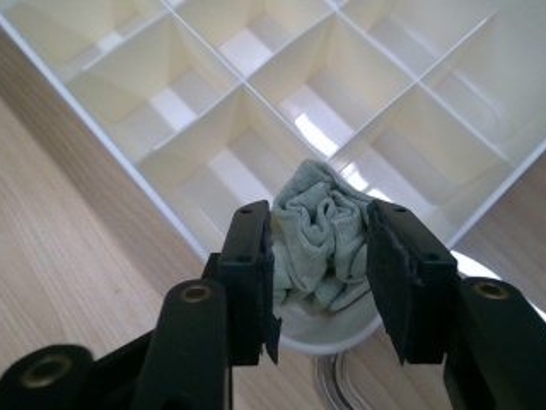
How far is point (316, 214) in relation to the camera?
12.3 cm

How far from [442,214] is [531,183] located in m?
0.06

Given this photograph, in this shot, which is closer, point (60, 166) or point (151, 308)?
point (151, 308)

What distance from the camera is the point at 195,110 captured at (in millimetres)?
232

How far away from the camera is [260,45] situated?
0.24 meters

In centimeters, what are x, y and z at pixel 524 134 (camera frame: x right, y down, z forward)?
(14.2, -4.0, 20.3)

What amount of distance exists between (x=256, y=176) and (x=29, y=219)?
133 mm

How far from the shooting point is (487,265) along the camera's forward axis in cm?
20.2

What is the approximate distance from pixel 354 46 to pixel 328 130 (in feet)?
0.16

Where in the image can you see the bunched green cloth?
(319, 245)

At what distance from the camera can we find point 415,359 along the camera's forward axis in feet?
0.23

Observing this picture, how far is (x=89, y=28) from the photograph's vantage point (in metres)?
0.23

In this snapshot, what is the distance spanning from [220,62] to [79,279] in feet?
0.46

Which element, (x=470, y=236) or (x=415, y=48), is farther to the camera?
(x=415, y=48)

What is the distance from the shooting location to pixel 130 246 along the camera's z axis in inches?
8.37

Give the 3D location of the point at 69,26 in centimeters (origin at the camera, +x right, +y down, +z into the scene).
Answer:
(-12.1, -10.6, 22.4)

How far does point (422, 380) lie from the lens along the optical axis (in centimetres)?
18.9

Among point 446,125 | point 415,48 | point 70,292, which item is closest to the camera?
point 446,125
